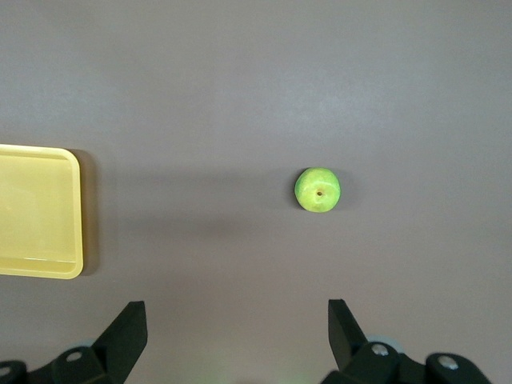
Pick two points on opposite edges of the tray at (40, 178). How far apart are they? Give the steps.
Actual span: about 26.1 cm
Opposite edges: (41, 147), (41, 276)
Span in the image = 276 - 147 = 129 px
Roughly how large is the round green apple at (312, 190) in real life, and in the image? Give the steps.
Actual span: about 8.0 cm
Opposite edges: (294, 190), (341, 190)
Span in the image = 341 - 294 = 47 px
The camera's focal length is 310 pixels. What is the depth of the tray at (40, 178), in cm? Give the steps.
Distance = focal length * actual span / span in the image = 310 * 26.1 / 129 = 62.7 cm
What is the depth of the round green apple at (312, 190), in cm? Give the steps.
Distance = focal length * actual span / span in the image = 310 * 8.0 / 47 = 52.8 cm
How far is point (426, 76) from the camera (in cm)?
55.0
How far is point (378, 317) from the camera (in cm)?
64.0
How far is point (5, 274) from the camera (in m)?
0.659
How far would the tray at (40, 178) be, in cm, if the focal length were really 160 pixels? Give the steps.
Distance = focal length * actual span / span in the image = 160 * 26.1 / 129 = 32.4 cm
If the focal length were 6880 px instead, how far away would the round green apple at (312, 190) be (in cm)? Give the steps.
Distance = focal length * actual span / span in the image = 6880 * 8.0 / 47 = 1171.1 cm
